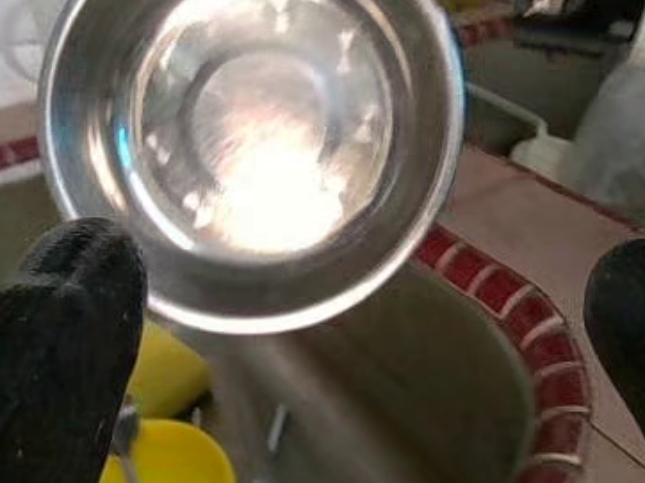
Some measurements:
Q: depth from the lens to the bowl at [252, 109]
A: 26.4 cm
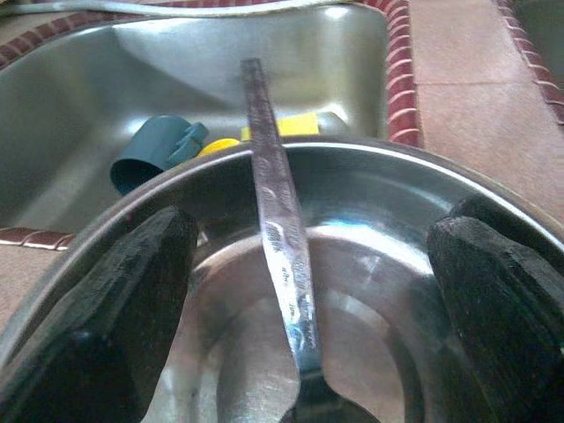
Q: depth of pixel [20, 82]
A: 38.6 cm
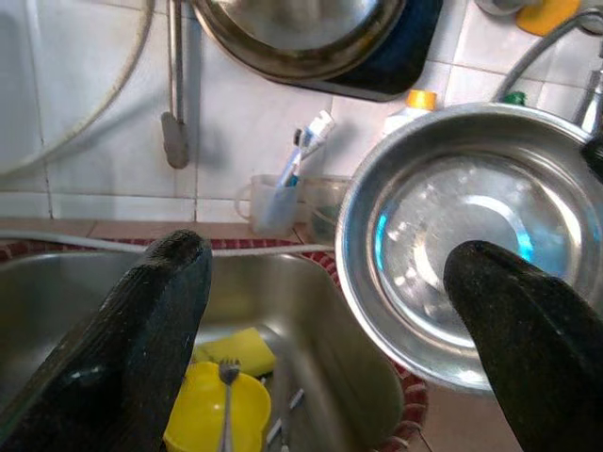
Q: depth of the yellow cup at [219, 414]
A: 38.6 cm
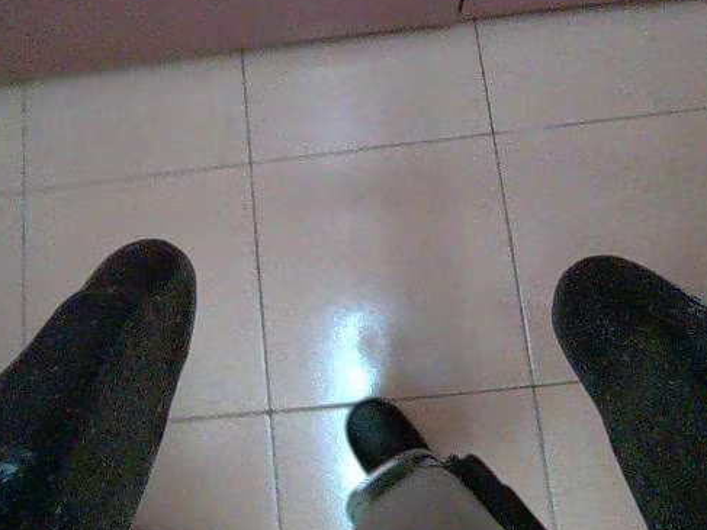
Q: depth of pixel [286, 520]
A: 65.6 cm
